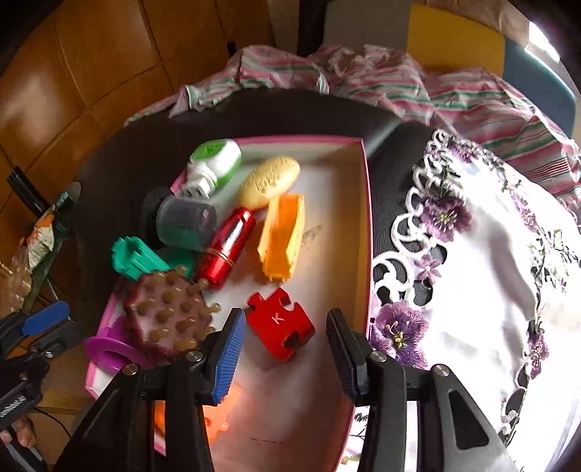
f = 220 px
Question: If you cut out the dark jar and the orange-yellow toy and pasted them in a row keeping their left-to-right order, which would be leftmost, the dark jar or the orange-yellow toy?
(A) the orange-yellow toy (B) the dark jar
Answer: (B)

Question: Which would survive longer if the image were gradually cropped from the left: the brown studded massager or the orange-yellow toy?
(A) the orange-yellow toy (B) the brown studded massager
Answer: (A)

